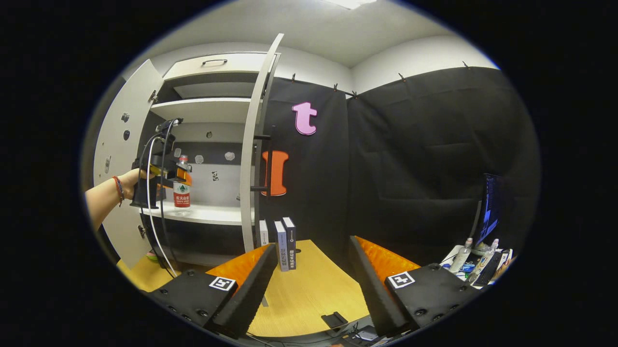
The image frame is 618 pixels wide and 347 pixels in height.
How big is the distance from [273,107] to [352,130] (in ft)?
2.19

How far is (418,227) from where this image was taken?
0.76 meters

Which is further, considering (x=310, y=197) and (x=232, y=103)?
(x=310, y=197)

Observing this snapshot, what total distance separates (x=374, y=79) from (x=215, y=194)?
2226 mm

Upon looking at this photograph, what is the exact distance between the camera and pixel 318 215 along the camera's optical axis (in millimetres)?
1114

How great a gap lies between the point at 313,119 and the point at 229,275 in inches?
46.08

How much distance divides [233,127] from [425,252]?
143.6cm

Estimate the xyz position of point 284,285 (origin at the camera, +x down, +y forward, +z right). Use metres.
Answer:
(0.542, 0.515, -0.112)

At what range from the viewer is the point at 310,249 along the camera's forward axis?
926 millimetres

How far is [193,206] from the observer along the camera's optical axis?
21.85 inches

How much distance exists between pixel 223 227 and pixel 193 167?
1.316ft

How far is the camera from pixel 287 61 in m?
1.43

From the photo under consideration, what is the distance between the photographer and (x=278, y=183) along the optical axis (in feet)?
3.28

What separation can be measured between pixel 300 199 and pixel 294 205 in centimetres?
6.1

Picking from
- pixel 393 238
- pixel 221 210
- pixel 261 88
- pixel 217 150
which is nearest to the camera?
pixel 261 88

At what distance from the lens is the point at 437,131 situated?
67.0 centimetres

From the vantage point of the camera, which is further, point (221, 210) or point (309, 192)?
point (309, 192)

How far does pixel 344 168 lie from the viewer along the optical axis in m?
1.19

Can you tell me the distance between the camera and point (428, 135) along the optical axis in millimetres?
728

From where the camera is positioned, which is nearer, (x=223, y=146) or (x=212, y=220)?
(x=212, y=220)

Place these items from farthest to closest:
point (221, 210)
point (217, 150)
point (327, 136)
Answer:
point (327, 136) > point (217, 150) > point (221, 210)

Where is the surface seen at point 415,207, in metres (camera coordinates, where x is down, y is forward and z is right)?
(0.221, 0.795, 0.677)

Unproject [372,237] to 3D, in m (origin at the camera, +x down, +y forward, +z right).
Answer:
(0.513, 1.012, 0.478)
